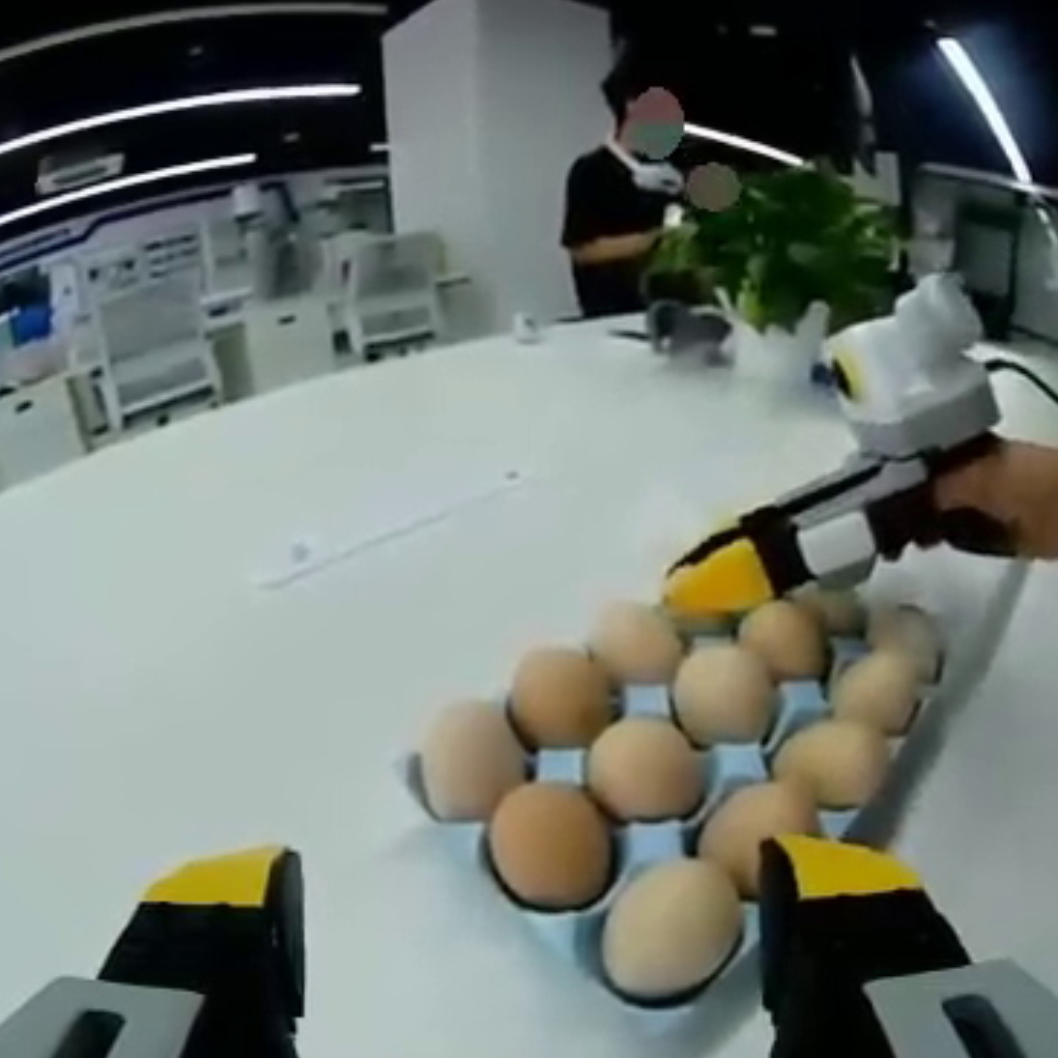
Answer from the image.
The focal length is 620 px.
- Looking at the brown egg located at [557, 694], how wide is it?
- About 3.9 centimeters across.
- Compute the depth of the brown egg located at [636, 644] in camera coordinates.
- 26.3 centimeters or so.
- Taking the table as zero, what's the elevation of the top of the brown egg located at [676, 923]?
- It reaches 5.3 centimeters.
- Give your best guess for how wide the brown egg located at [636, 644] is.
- Best guess: 4.2 centimeters.
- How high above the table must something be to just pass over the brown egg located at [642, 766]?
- It reaches 5.4 centimeters.
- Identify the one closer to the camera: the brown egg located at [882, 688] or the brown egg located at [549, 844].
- Should be the brown egg located at [549, 844].
